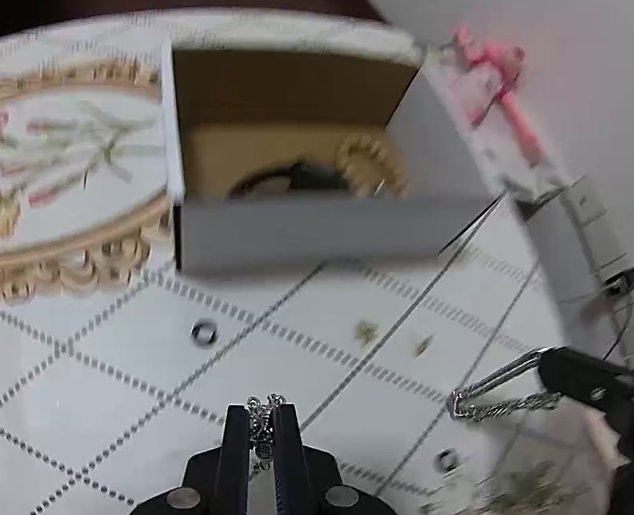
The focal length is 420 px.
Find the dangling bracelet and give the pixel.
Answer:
(497, 402)

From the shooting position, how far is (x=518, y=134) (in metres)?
0.778

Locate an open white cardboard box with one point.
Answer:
(322, 235)

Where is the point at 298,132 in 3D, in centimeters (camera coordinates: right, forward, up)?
(-1.1, 29.2, 9.1)

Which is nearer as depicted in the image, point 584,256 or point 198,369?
point 198,369

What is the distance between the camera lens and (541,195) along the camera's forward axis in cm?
77.6

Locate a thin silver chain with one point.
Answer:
(263,448)

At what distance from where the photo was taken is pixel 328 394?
0.697ft

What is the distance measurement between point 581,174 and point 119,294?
82.7 centimetres

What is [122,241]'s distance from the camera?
0.218m

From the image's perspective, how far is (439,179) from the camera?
27.0 cm

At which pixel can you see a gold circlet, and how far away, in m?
(367, 163), 0.296 m

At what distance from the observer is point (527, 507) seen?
0.214 meters

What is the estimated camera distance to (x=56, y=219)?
21.2 centimetres

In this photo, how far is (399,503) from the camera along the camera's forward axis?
0.194m

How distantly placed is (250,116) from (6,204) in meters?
0.175

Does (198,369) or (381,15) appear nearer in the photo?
(198,369)

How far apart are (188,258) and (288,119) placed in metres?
0.139

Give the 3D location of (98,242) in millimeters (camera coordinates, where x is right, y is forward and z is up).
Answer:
(-124, 214, 12)

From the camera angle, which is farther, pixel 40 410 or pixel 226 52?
pixel 226 52

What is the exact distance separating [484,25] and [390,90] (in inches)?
30.55

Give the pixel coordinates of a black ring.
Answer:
[204, 333]
